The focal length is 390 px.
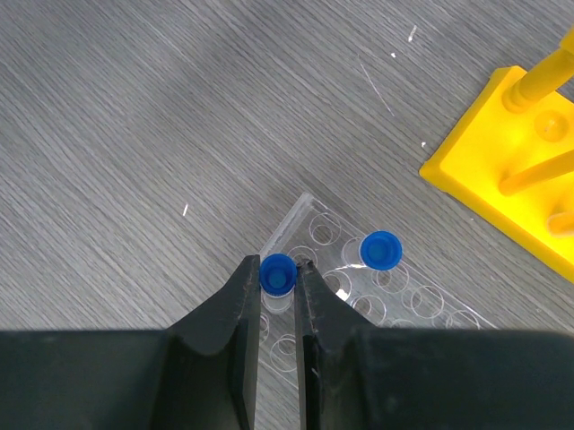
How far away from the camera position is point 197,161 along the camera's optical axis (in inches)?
8.70

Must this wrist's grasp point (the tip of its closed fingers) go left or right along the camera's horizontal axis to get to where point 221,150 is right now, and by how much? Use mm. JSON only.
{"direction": "left", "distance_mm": 33}

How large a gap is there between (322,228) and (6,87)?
8.16 inches

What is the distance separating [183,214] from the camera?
21.7 cm

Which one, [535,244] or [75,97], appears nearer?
[535,244]

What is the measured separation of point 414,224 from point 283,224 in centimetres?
7.2

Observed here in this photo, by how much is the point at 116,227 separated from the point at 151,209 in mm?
22

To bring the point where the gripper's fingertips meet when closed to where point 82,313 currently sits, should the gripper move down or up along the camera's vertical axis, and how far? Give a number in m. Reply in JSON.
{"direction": "down", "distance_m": 0.034}

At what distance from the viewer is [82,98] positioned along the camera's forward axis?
0.23 metres

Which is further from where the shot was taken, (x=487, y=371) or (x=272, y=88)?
(x=272, y=88)

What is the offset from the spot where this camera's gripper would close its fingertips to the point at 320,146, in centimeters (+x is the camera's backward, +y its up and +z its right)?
(-7.1, 5.9, 2.3)

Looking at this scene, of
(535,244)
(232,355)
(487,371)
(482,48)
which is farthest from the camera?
(482,48)

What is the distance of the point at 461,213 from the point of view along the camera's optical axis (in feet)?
0.70

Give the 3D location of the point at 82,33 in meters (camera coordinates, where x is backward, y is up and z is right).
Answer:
(-0.234, 0.111, -0.124)

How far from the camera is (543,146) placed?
202mm

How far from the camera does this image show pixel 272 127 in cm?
22.3

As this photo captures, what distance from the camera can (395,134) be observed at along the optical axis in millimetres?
220

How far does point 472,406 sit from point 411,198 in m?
0.19

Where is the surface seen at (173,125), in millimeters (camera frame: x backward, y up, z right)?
(-224, 52, -66)

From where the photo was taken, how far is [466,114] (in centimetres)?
21.5

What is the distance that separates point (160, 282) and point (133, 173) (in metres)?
0.07

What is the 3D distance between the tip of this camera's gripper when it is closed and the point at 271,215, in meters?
0.07

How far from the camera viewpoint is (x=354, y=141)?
0.722ft

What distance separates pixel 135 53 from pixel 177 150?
2.64 inches

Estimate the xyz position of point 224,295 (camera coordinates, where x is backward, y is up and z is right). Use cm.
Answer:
(-10.3, -2.1, -1.7)

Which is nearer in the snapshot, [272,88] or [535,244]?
[535,244]

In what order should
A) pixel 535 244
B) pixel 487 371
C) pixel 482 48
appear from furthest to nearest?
pixel 482 48 > pixel 535 244 > pixel 487 371
